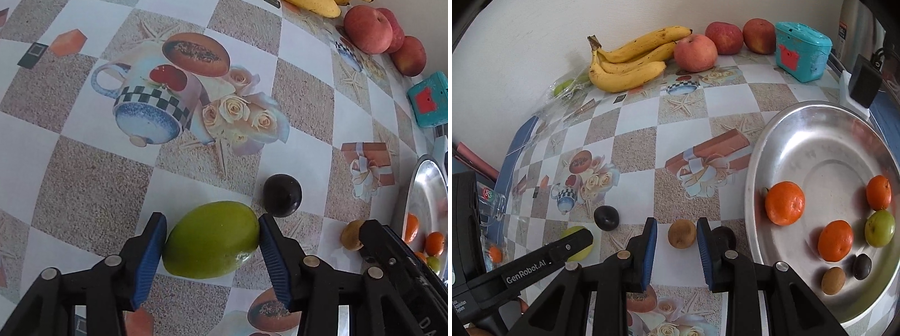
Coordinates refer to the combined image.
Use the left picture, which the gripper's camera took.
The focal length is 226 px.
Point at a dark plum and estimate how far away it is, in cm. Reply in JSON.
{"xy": [282, 195], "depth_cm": 12.8}
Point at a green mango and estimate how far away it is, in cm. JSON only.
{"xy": [211, 245], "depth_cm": 10.1}
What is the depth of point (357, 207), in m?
0.169
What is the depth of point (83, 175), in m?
0.119
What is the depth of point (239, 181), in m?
0.145
